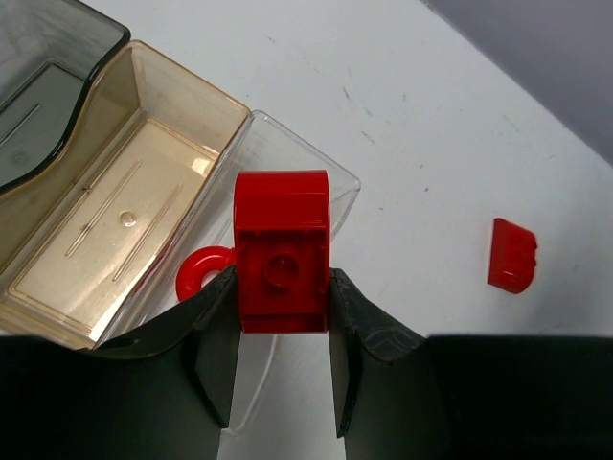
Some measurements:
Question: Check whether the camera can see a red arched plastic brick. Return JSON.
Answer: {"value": true}

